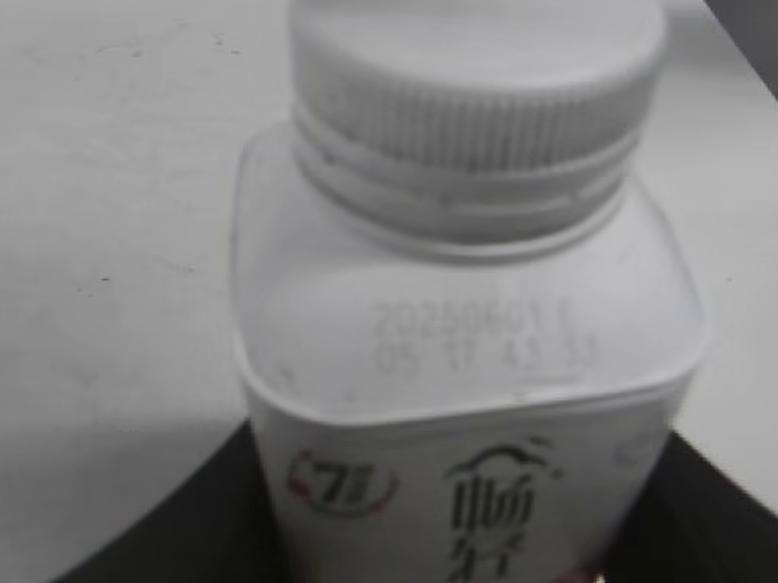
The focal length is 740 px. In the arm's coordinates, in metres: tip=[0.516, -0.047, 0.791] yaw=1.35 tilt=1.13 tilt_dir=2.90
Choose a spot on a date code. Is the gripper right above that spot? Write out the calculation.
Date code: pixel (466, 340)
Going straight down, the gripper lands at: (435, 570)
Error right in the picture ≈ -0.002 m
Error up in the picture ≈ -0.015 m (measured in the arm's xy plane; from this camera angle, the point appears above the landing spot)
Picture right, in the arm's axes = (cos(yaw), sin(yaw)) = (cos(1.35), sin(1.35)) = (0.219, 0.976)
Picture up, in the arm's axes = (-sin(yaw), cos(yaw)) = (-0.976, 0.219)
Move = error right × picture right + error up × picture up = -0.002 × (0.219, 0.976) + (-0.015) × (-0.976, 0.219) = (0.014, -0.005) m
New position = tip + move = (0.516, -0.047) + (0.014, -0.005) = (0.530, -0.052) m
Length of the move = √(0.014² + (-0.005)²) = 0.015 m
Lined up (within 0.02 m)? 0.015 < 0.02, so yes
